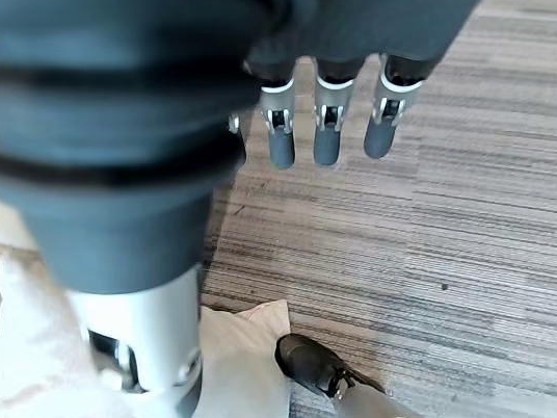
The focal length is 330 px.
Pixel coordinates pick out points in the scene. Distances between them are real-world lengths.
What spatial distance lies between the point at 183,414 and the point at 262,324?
0.39 metres

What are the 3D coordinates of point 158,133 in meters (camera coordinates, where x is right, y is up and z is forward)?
(-0.016, 0.010, 0.045)

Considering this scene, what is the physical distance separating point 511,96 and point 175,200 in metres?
0.79

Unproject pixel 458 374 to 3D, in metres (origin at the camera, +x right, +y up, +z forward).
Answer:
(0.277, -0.256, 0.505)

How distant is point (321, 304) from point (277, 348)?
4.36 inches

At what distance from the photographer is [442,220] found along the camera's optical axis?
1.927ft

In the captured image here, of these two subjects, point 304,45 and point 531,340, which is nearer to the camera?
point 304,45

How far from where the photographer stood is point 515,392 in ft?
1.61

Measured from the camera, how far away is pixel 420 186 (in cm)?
61.2

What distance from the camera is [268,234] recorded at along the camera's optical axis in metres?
0.61

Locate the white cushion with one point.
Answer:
[50, 379]

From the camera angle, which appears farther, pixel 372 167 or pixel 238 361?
pixel 372 167

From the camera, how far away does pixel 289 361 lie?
480 mm

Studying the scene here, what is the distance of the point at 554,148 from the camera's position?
0.61m

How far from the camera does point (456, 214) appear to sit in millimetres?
589

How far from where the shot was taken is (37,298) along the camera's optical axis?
238 mm

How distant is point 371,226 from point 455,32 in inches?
20.52

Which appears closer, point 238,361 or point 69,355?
point 69,355
